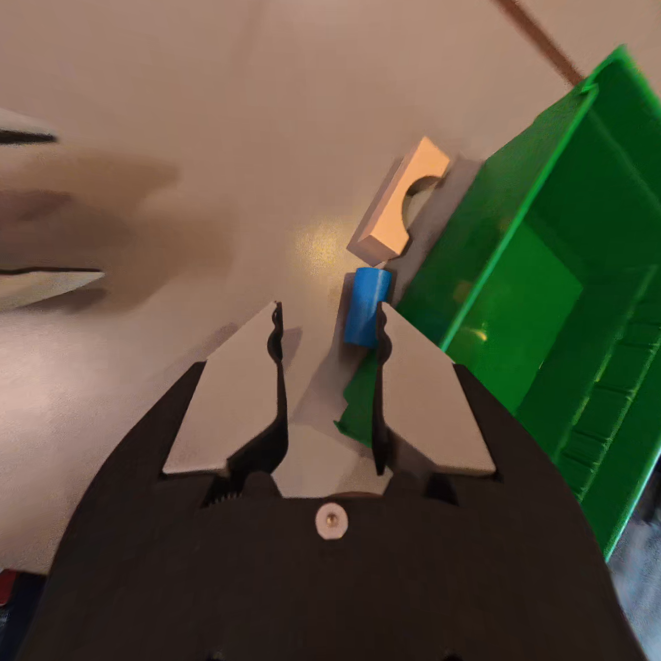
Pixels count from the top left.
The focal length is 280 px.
Point (438, 24) — depth?
=> 24.5 centimeters
Is point (39, 118) nearer to the camera than point (408, 516), or the other way round?
=> Point (408, 516)
So how far away from us is point (535, 158) in this picture?
=> 17.7 centimeters
Would you say point (296, 439) sits under 57 centimeters away from the camera? Yes or no?
=> Yes
Work out how far point (27, 45) is from the camera's viewpoint.
=> 16.9 centimeters
distance camera point (421, 493)
=> 6.7 centimeters
I need the actual distance from point (438, 24) to point (39, 118), not the on-screen one.
=> 31.8 centimeters
Estimate the real-world distance between point (408, 516) and point (421, 493).
=> 1.9 centimeters
